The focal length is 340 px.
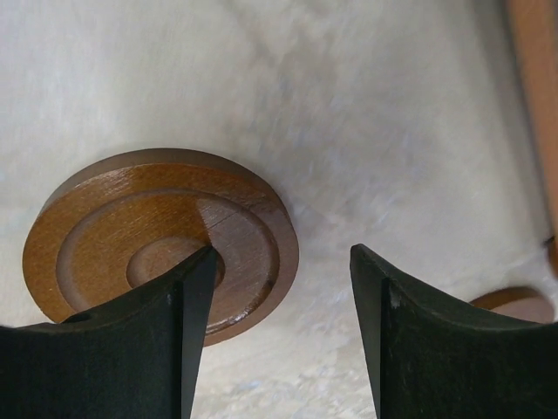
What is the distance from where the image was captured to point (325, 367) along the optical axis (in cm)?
24.7

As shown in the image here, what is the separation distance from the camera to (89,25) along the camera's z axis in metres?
0.096

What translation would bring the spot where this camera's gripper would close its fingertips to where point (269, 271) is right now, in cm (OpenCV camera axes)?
(-0.6, 1.1, 1.1)

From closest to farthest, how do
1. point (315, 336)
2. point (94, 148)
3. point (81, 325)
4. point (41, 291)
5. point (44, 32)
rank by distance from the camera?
point (81, 325) → point (44, 32) → point (94, 148) → point (41, 291) → point (315, 336)

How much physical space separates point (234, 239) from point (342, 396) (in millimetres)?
210

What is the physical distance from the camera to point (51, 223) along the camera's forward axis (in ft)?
0.394

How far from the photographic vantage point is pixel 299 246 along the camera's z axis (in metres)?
0.168

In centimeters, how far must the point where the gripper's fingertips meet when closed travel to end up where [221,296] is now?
3.9

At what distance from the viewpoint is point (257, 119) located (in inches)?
4.89

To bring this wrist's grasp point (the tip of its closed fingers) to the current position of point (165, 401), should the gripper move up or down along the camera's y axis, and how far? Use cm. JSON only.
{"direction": "down", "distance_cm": 3.3}

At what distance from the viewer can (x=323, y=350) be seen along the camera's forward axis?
0.760 ft

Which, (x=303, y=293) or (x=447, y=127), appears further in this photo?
(x=303, y=293)

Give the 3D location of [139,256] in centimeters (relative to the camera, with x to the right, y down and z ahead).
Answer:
(-5.9, 1.7, 13.8)

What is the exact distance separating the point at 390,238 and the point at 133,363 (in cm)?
14.1

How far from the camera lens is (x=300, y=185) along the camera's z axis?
0.146 m

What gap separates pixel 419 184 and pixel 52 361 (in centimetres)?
15.4

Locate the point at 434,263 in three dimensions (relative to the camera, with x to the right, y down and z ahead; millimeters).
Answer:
(89, 29, 203)

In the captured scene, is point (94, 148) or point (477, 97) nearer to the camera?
point (94, 148)

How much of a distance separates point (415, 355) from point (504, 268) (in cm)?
19.1

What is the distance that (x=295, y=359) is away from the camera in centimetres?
23.0

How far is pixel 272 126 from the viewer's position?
127 mm

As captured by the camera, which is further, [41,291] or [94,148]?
[41,291]

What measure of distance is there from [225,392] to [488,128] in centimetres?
22.4

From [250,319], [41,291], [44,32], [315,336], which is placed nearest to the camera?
[44,32]

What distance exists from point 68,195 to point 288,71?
86 mm

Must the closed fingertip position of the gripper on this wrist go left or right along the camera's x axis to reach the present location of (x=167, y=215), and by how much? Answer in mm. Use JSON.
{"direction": "left", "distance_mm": 44}

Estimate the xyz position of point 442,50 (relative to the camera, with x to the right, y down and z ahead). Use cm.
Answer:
(5.8, -6.0, 12.5)
